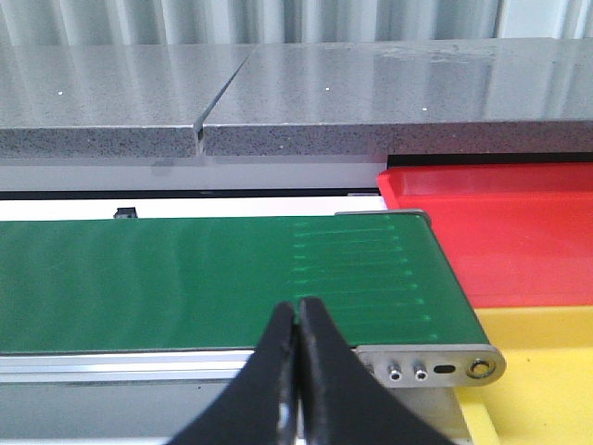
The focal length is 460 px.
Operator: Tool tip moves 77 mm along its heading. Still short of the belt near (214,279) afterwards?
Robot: Yes
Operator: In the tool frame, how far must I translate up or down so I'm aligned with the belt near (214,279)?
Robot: Down: 80 mm
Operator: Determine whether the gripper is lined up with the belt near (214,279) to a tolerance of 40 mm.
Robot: No
